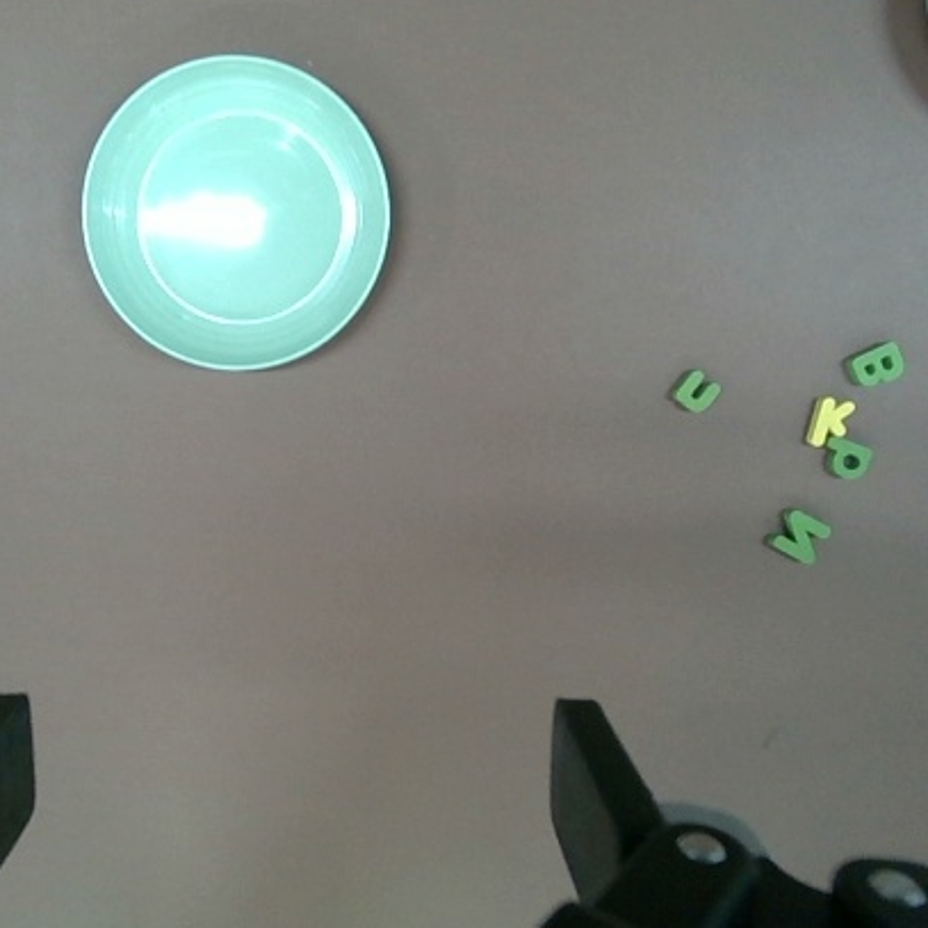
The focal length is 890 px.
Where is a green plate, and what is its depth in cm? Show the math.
Location: (235, 199)
Endpoints: (235, 55), (235, 368)
Apparent size = 368 - 55 = 313 px
Actual size ≈ 20.0 cm
Distance = focal length * actual size / apparent size = 890 * 20.0 / 313 = 56.9 cm
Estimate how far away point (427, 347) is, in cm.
59.9
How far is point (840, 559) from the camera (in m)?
0.61
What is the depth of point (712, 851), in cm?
10.3
